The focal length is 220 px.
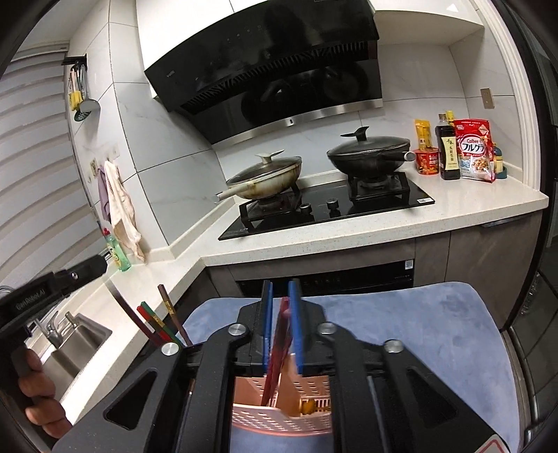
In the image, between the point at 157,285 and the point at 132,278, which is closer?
the point at 157,285

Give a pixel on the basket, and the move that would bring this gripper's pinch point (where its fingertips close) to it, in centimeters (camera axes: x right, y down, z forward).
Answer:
(279, 419), offset (-0.3, 16.0, 3.7)

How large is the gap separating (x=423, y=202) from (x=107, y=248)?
1.36 m

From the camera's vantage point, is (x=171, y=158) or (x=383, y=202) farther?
(x=171, y=158)

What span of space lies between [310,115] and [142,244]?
0.93m

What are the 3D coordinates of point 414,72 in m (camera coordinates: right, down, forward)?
(0.660, -0.800, 0.679)

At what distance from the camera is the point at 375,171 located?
2.136 feet

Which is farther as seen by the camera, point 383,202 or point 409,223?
point 383,202

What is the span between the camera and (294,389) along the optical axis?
0.23 m

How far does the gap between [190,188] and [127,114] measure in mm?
451

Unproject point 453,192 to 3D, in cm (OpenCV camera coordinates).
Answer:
(59.8, -14.5, 55.9)

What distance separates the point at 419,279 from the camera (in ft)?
1.88

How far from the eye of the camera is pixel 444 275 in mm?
542

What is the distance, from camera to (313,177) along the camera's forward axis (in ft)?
3.47

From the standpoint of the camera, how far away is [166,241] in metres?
0.73

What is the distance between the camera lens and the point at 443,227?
0.46 m

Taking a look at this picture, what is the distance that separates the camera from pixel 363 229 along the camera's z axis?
54.7cm

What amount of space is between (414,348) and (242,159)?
44.24 inches
